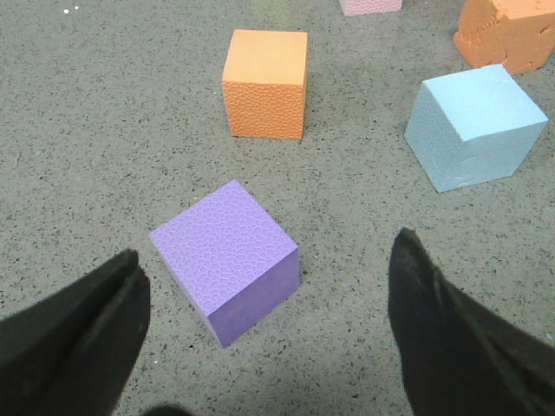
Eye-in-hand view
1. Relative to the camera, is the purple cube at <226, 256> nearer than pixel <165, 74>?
yes
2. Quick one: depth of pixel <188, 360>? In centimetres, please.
25.3cm
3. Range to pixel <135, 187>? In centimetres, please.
32.7cm
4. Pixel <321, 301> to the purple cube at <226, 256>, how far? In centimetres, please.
7.9cm
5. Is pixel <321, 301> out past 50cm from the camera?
no
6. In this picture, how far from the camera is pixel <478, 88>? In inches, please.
11.5in
